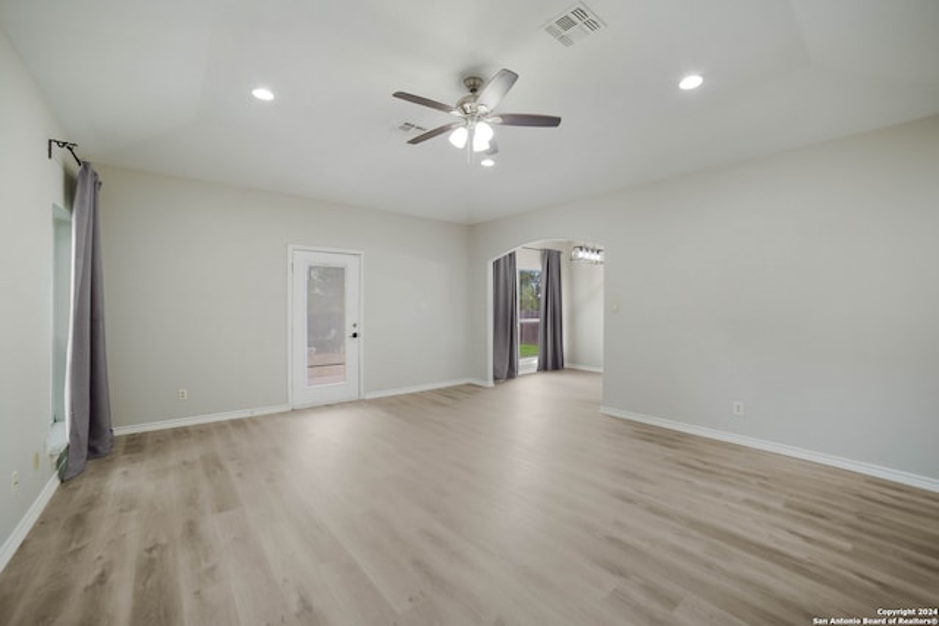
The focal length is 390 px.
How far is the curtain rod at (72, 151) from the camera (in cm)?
287.1
